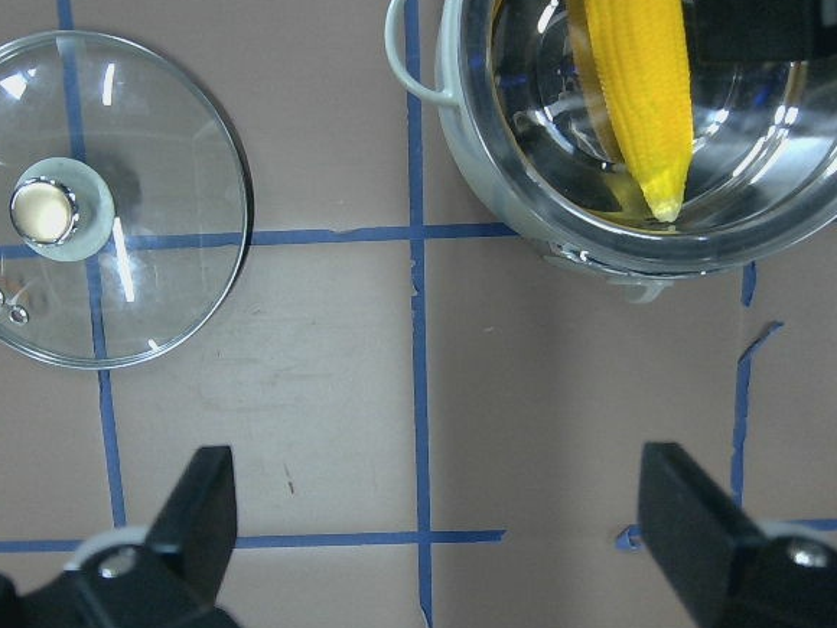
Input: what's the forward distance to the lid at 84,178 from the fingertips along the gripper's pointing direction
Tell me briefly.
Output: 29.7 centimeters forward.
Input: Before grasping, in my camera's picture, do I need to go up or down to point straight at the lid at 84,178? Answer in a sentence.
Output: Camera frame says up.
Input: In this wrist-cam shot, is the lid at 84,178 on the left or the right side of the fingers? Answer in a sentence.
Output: For the lid at 84,178, it's left.
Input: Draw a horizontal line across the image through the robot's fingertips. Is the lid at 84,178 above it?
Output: Yes.
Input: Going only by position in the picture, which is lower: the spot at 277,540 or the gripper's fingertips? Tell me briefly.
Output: In the picture, the spot at 277,540 appears lower than the gripper's fingertips.
